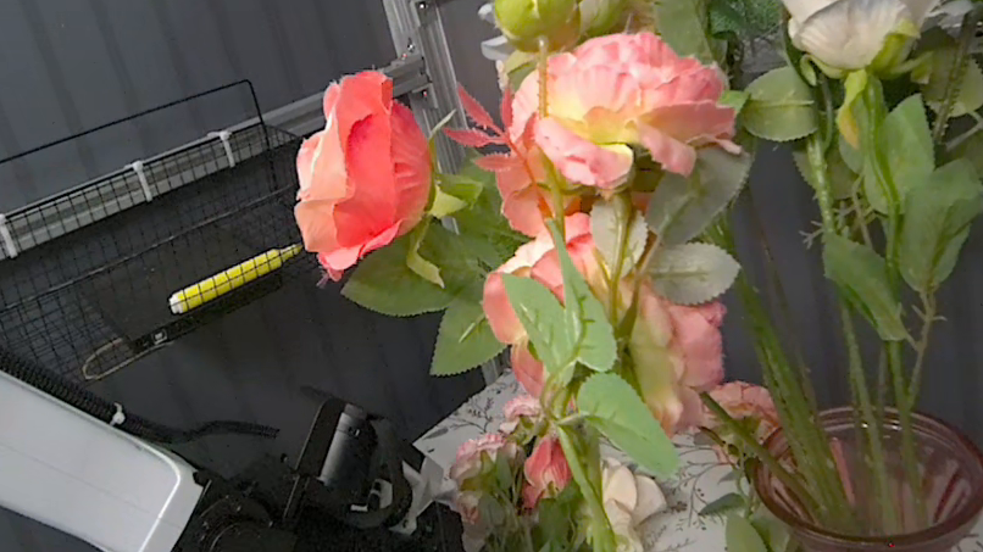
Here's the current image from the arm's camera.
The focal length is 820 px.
**Question:** Which side of the tall peach-pink rose at <612, 95>, right or left in the camera view, faces away from the pink rose at <368, 156>?
A) left B) right
**Answer:** B) right

**Question:** If the image were rotated 90 degrees clockwise, would the pink rose at <368, 156> be below or above the tall peach-pink rose at <612, 95>?
A) below B) above
**Answer:** B) above

